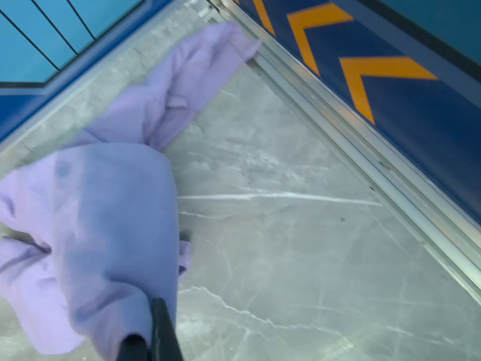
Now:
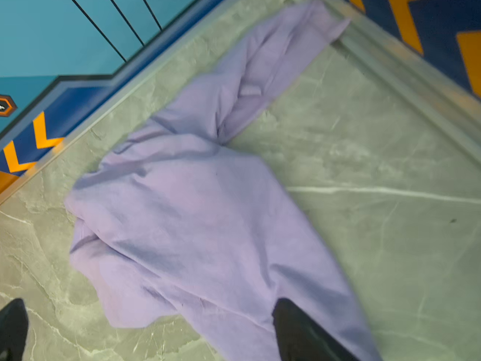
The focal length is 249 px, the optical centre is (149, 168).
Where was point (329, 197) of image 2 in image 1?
[247, 203]
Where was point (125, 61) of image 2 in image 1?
[57, 69]
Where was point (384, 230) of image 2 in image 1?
[291, 231]
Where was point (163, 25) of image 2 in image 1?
[96, 35]
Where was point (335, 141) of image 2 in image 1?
[251, 151]
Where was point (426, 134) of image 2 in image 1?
[320, 144]
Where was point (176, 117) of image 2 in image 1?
[105, 126]
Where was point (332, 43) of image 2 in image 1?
[247, 61]
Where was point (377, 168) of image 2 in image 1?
[284, 174]
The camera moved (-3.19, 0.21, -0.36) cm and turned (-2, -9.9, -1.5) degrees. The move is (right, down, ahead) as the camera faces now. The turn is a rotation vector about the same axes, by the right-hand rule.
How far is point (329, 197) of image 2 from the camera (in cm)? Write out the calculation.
Match in image 1: (247, 203)
Lens distortion: small
Corrected for the turn = (247, 203) rotated by (2, 9.9, 1.5) degrees = (299, 200)
Disparity in x = 299 - 329 = -30 px
Pixels from centre = 299 - 149 = 150 px
Depth = (focal length * move right - pixels from centre * move ahead) / disparity = (249 * (-3.19) - 150 * (-0.36)) / (-30) = (-794.31 - (-54)) / (-30) = -740.31 / (-30) = 24.7 cm
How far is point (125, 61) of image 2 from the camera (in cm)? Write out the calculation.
Match in image 1: (57, 69)
Lens distortion: small, but non-square pixels can throw off triangulation
Estimated depth ~ 41.6 cm
